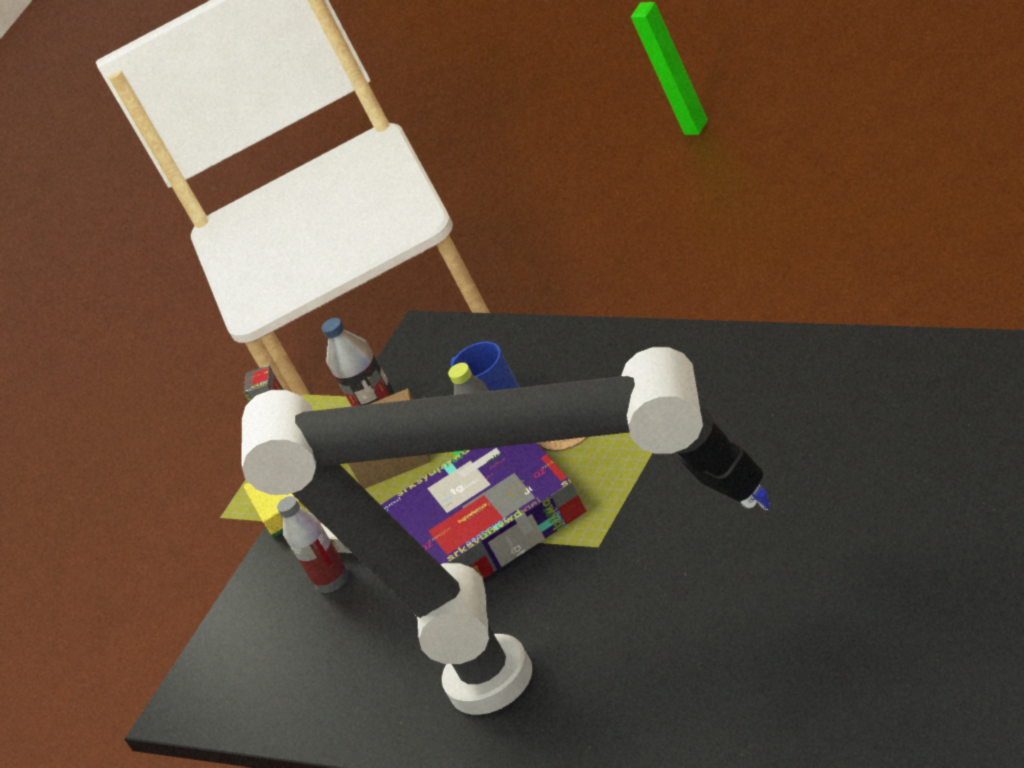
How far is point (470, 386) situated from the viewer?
14.978 ft

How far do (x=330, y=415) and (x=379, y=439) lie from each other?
0.071m

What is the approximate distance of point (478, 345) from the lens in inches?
183.70

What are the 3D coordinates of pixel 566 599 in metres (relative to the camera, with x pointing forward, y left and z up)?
(4.331, -0.074, -0.291)

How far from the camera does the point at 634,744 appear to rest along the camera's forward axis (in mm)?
4074

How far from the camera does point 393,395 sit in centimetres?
472.7

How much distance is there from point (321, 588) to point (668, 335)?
0.629 metres

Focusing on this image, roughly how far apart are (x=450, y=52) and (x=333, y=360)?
237.2 centimetres

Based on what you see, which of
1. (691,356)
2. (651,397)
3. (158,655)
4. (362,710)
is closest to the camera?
(651,397)

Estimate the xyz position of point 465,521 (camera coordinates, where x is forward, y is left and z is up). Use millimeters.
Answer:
(4442, 64, -190)

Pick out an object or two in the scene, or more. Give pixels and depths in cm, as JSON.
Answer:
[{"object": "box", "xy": [487, 506], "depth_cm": 444.8}]

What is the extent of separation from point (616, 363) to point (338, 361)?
0.407m

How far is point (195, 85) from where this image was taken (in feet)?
19.030

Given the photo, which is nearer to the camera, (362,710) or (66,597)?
(362,710)

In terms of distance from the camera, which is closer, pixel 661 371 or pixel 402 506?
pixel 661 371

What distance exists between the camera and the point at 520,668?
13.833 feet

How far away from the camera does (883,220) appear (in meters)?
5.927

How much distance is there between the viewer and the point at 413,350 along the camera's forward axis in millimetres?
4895
